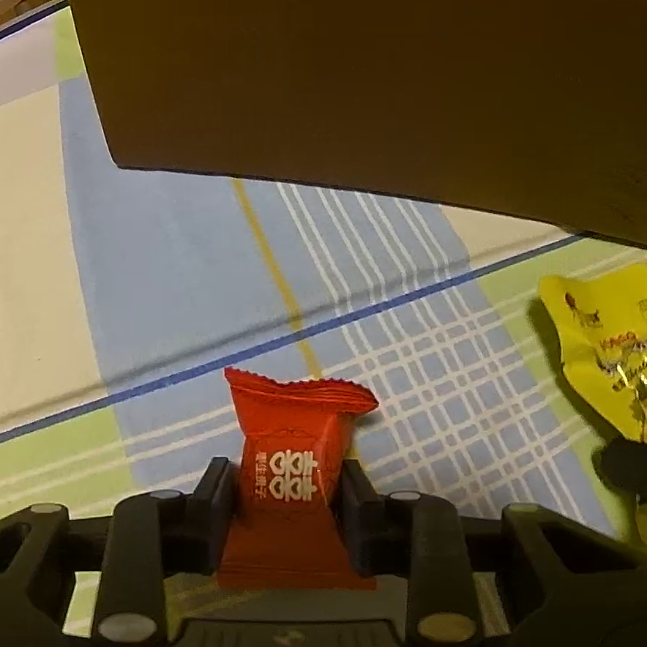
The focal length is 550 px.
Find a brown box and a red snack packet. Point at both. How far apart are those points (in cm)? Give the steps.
Brown box: pixel (263, 38), depth ≈ 15.2 cm
Red snack packet: pixel (283, 533), depth ≈ 13.6 cm
Difference across the image ≈ 14.5 cm
Depth difference = 15.2 − 13.6 = 1.6 cm
Distance = √(difference across the image² + depth difference²) = √(14.5² + 1.6²) = 14.6 cm
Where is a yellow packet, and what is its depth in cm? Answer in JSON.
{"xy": [632, 355], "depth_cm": 18.0}
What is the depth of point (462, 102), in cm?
16.5
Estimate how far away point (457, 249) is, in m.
0.208
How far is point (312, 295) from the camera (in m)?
0.196
